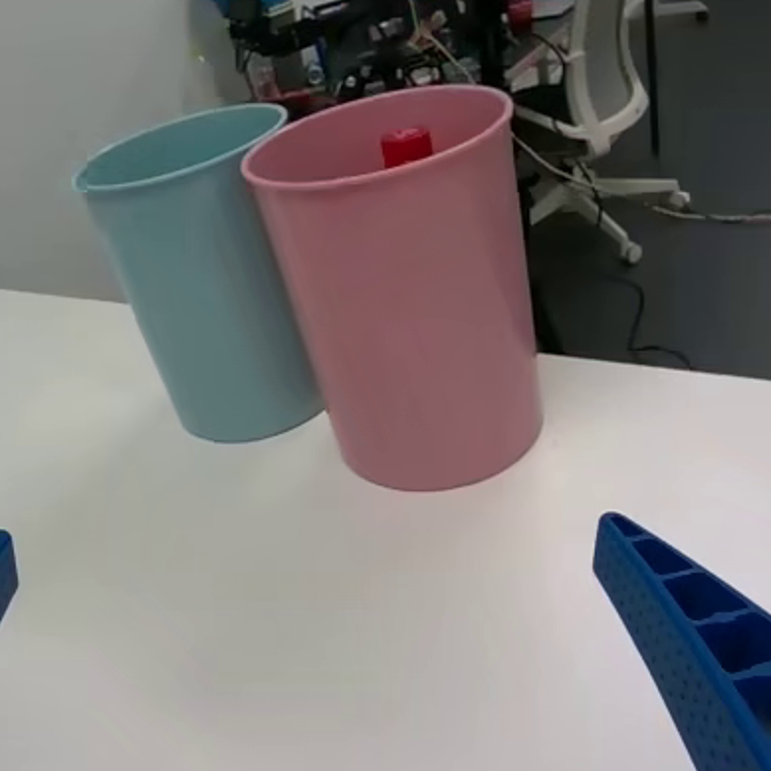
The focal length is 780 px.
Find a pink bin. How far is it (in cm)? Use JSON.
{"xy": [417, 322], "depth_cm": 44.4}
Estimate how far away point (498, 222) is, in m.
0.44
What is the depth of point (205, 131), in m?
0.64
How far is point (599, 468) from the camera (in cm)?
48.7
